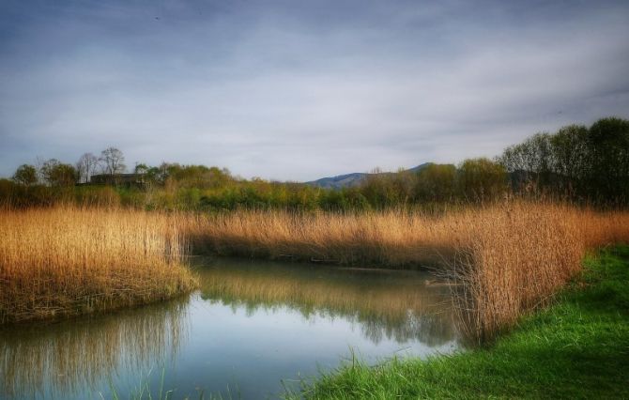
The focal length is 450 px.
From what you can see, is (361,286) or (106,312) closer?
(106,312)

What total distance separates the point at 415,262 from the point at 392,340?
6.22 m

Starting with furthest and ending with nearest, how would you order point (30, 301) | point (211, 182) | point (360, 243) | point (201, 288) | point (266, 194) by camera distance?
1. point (211, 182)
2. point (266, 194)
3. point (360, 243)
4. point (201, 288)
5. point (30, 301)

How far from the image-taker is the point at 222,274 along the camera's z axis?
12.0 meters

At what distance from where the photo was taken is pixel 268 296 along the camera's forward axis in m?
9.45

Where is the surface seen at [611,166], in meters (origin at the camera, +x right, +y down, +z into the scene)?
(11.56, -1.30, 17.53)

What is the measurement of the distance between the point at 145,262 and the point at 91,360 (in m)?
3.21

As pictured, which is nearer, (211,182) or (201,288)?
(201,288)

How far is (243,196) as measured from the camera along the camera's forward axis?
69.2ft

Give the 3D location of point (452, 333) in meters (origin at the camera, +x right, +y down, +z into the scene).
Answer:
(1.97, 1.90, 6.41)

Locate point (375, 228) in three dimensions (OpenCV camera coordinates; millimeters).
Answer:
(1753, 816, 12844)

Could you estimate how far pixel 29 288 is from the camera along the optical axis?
677 centimetres

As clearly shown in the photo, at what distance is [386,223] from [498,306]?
7306 millimetres

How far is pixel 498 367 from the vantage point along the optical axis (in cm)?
398

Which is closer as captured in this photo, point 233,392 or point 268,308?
point 233,392

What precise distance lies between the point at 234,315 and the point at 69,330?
2.56 m

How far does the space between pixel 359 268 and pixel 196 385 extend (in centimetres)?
842

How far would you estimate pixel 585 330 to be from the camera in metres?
4.91

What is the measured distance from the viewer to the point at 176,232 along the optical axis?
1014 centimetres

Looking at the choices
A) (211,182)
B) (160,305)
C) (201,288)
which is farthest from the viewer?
(211,182)

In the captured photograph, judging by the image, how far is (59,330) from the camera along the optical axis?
21.1ft

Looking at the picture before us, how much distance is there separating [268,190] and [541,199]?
19.2 meters

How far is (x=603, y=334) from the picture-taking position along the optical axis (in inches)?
185
